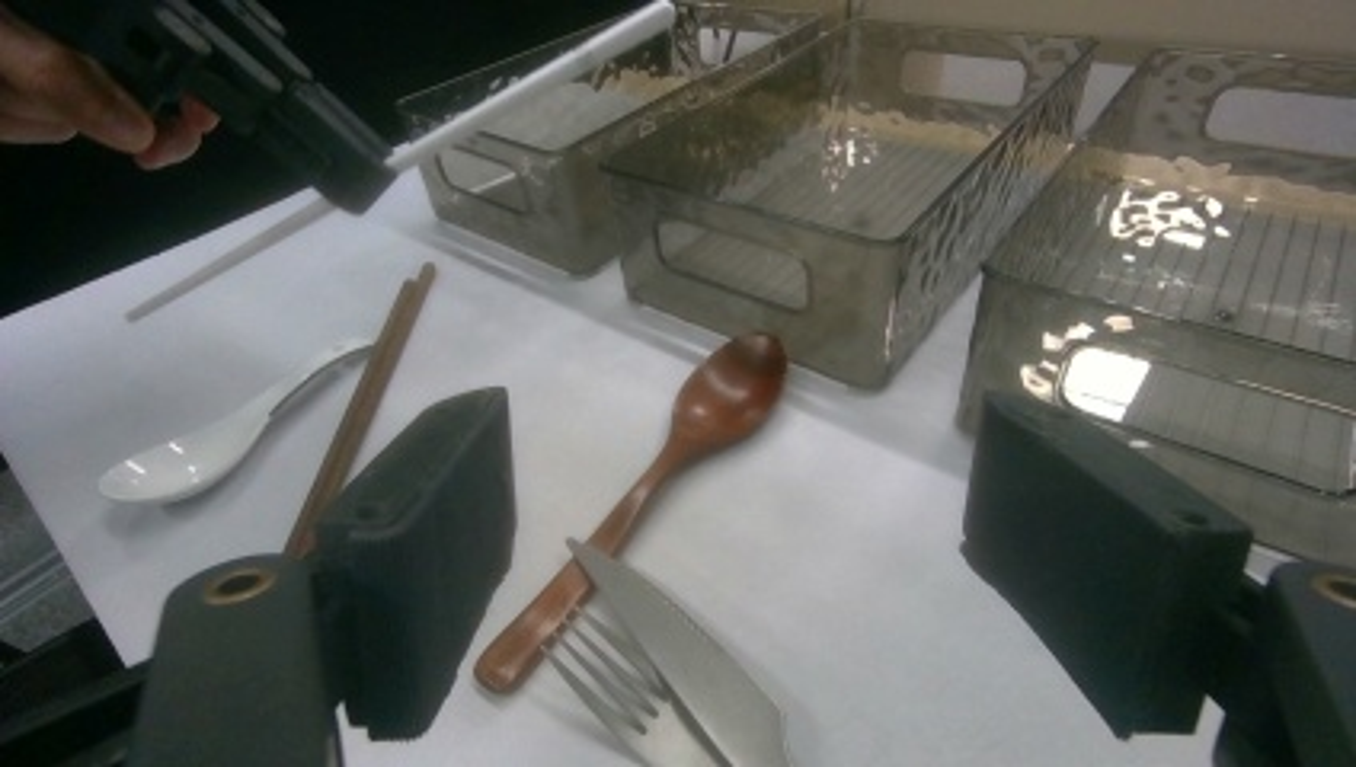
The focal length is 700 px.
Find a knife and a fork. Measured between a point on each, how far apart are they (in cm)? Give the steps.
Knife: pixel (730, 711), depth ~ 20.2 cm
Fork: pixel (625, 691), depth ~ 21.6 cm
Gap in the image plane ~ 3.2 cm
Depth gap = 21.6 - 20.2 = 1.4 cm
Total distance = sqrt(gap in the image plane**2 + depth gap**2) = sqrt(3.2**2 + 1.4**2) = 3.5 cm
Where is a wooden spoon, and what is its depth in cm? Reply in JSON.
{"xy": [730, 391], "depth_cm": 29.0}
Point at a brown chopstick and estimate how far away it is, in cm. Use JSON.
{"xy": [350, 433], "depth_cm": 31.7}
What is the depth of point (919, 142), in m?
0.477
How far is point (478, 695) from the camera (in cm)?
22.1
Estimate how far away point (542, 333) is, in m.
0.364
